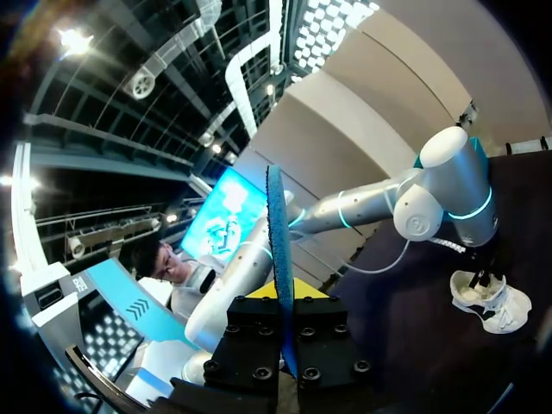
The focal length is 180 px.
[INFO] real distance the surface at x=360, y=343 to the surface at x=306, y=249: 1.55m
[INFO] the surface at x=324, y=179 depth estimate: 1.86m
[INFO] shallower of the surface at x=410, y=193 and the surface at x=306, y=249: the surface at x=410, y=193
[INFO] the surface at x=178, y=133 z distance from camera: 5.17m
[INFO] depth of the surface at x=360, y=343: 0.50m
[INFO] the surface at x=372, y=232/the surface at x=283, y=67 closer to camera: the surface at x=372, y=232
